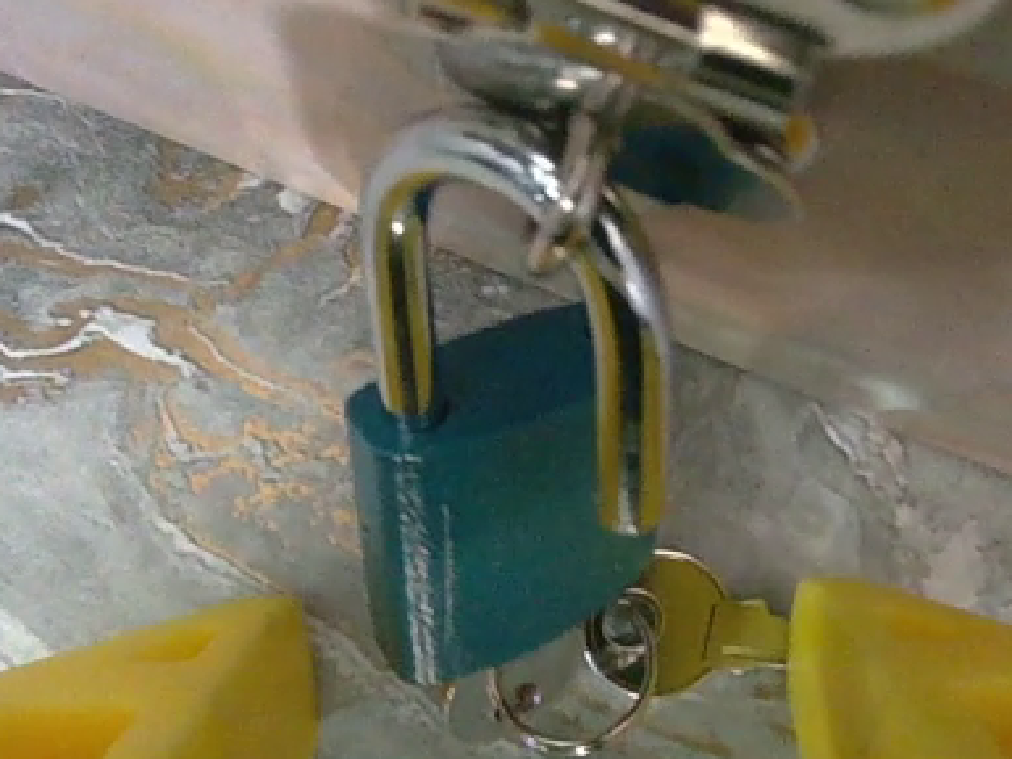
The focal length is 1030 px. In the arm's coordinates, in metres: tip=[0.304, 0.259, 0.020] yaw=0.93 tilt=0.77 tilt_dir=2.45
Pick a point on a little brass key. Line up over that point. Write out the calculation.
Little brass key: at (705, 615)
Going straight down, the gripper lands at: (548, 636)
Gap right in the picture ≈ 0.015 m
Gap up in the picture ≈ 0.001 m
Picture right, in the arm's axes = (cos(yaw), sin(yaw)) = (cos(0.93), sin(0.93)) = (0.598, 0.802)
Picture up, in the arm's axes = (-sin(yaw), cos(yaw)) = (-0.802, 0.598)
Move = gap right · picture right + gap up · picture up = 0.015 · (0.598, 0.802) + 0.001 · (-0.802, 0.598) = (0.008, 0.013) m
Target = tip + move = (0.304, 0.259) + (0.008, 0.013) = (0.312, 0.272) m
Length of the move = √(0.008² + 0.013²) = 0.015 m
Lined up already (within 0.02 m)? 0.015 < 0.02, so yes
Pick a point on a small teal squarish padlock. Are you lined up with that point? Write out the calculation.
Small teal squarish padlock: at (482, 513)
Going straight down, the gripper lands at: (548, 636)
Gap right in the picture ≈ -0.006 m
Gap up in the picture ≈ 0.009 m
Picture right, in the arm's axes = (cos(yaw), sin(yaw)) = (cos(0.93), sin(0.93)) = (0.598, 0.802)
Picture up, in the arm's axes = (-sin(yaw), cos(yaw)) = (-0.802, 0.598)
Move = gap right · picture right + gap up · picture up = -0.006 · (0.598, 0.802) + 0.009 · (-0.802, 0.598) = (-0.011, 0.001) m
Target = tip + move = (0.304, 0.259) + (-0.011, 0.001) = (0.293, 0.260) m
Length of the move = √((-0.011)² + 0.001²) = 0.011 m
Lined up (within 0.02 m)? 0.011 < 0.02, so yes
